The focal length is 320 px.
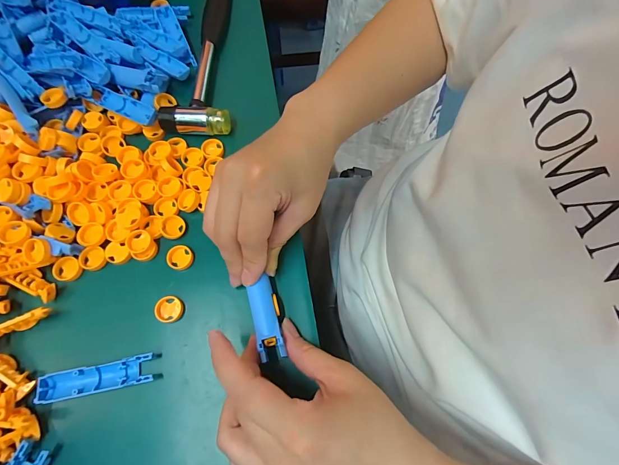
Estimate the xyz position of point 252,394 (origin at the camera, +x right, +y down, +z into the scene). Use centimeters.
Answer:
(-3.1, 8.8, 17.5)

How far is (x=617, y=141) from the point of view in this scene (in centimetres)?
15.1

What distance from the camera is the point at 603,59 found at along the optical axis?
16.2 cm

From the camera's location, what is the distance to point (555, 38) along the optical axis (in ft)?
0.61

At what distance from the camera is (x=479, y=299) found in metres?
0.22

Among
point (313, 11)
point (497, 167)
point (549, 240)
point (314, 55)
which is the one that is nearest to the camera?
point (549, 240)

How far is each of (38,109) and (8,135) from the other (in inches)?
1.63

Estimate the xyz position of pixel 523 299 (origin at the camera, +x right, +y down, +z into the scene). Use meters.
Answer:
(0.127, 0.040, 0.192)

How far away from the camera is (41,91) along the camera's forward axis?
0.30 meters

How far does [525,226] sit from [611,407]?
0.325 ft

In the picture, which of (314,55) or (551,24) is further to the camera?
(314,55)

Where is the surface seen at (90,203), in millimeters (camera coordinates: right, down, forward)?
(-180, -23, 266)

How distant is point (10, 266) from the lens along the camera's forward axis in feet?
0.81

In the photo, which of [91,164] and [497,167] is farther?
[91,164]

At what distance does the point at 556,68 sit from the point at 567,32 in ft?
0.06

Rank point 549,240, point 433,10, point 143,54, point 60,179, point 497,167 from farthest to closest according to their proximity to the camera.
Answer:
point 143,54, point 433,10, point 60,179, point 497,167, point 549,240

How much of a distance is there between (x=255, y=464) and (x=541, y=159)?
0.24 meters

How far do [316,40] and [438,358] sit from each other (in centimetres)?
141.7

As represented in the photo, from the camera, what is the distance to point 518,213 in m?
0.19

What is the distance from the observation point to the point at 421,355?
268 mm

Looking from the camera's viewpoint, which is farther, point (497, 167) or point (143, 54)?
point (143, 54)

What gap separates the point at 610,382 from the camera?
161 millimetres
